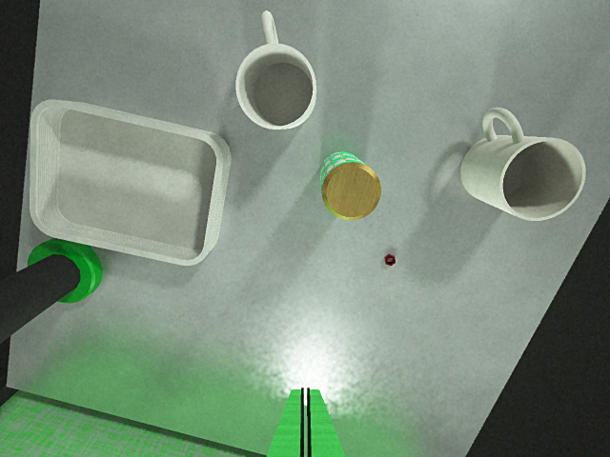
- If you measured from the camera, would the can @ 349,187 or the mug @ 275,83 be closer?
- The can
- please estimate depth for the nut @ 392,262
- 47.3 centimetres
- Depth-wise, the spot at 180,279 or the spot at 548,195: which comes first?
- The spot at 548,195
